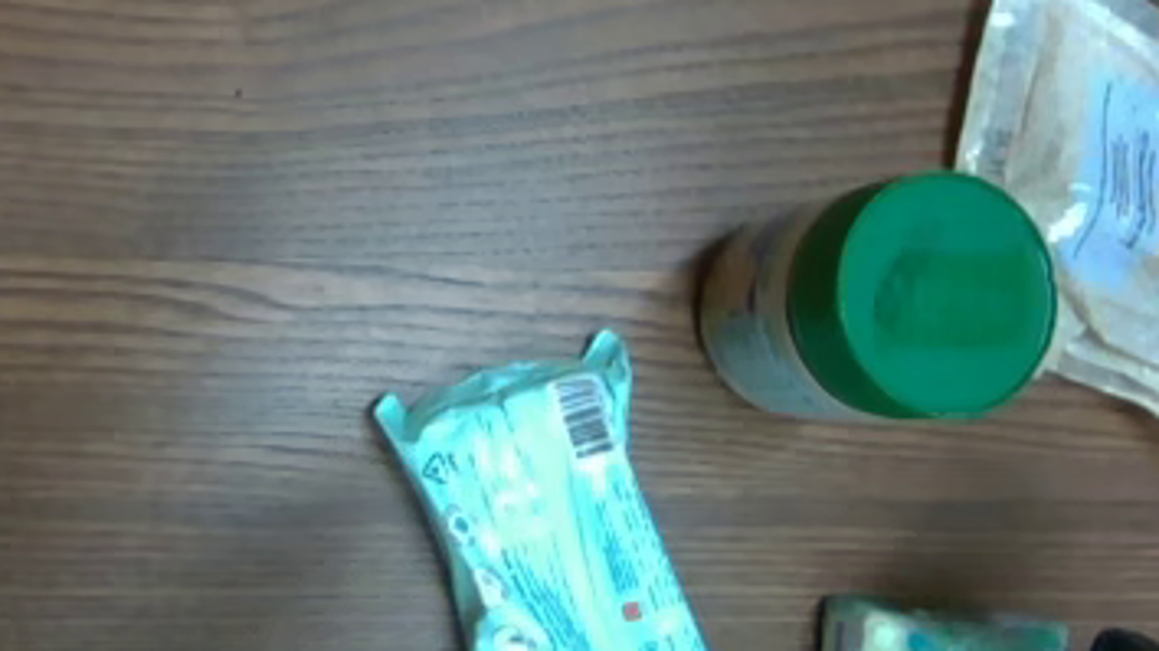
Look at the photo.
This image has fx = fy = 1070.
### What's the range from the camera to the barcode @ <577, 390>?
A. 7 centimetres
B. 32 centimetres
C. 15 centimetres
B

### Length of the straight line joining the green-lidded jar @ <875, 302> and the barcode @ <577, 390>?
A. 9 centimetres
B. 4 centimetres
A

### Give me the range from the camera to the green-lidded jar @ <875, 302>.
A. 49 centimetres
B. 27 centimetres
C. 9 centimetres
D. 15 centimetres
B

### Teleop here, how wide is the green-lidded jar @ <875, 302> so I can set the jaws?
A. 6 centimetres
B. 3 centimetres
A

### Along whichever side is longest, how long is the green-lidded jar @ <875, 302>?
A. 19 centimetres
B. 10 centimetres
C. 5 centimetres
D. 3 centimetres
B

